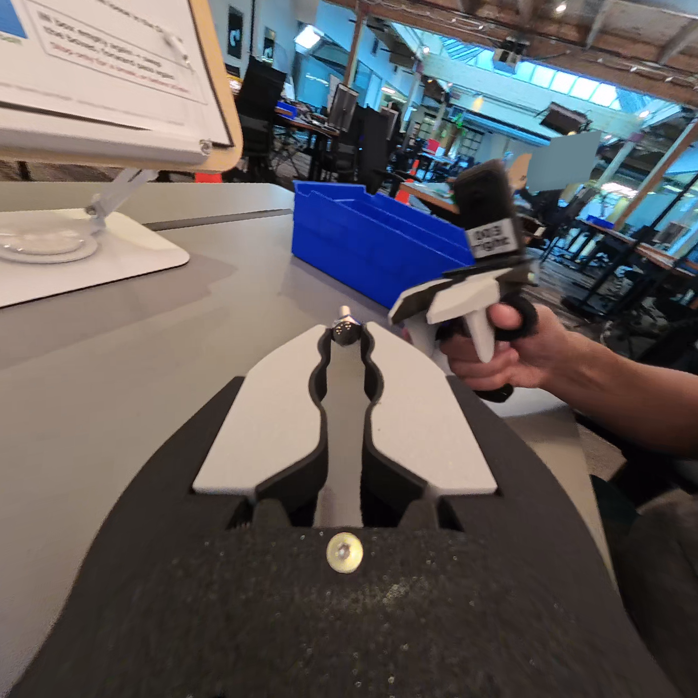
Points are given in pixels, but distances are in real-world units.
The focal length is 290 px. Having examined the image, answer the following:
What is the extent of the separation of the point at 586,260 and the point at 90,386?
6.468 m

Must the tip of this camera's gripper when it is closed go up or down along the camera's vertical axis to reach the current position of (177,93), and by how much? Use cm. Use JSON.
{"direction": "up", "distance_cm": 22.1}

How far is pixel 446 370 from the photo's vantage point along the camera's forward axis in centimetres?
34.6

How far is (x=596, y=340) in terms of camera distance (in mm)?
2760

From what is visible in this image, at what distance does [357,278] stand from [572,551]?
0.398 m

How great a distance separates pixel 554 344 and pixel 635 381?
0.120m

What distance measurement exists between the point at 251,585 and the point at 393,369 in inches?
2.64

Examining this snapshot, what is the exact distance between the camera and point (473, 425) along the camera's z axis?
7.7cm

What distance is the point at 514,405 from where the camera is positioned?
1.090 ft

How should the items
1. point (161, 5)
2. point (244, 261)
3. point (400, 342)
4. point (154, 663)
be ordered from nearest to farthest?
point (154, 663), point (400, 342), point (161, 5), point (244, 261)

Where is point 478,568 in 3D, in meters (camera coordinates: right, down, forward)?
(0.021, 0.035, 0.047)

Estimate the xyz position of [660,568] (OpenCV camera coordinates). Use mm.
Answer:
(230, 162, 216)

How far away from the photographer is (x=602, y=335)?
8.659 ft

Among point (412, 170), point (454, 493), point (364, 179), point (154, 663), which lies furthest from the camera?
point (412, 170)

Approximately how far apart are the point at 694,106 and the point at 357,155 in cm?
541.0

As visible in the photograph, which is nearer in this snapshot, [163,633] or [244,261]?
[163,633]

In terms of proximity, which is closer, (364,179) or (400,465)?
(400,465)

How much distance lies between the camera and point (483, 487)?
0.063m

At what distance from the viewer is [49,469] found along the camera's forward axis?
159 mm

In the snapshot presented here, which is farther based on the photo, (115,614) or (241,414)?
(241,414)

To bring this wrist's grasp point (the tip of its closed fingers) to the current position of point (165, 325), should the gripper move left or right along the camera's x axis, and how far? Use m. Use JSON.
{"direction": "left", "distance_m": 0.166}

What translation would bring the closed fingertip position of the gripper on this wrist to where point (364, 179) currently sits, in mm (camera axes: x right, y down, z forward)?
(105, -1167, 1885)

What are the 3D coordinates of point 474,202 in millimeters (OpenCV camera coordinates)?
(110, -129, 257)

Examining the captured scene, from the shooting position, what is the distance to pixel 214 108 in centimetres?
29.7

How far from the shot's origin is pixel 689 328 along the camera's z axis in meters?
2.207

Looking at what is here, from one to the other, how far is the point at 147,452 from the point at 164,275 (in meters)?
0.221

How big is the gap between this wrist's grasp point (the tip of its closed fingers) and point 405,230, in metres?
0.476
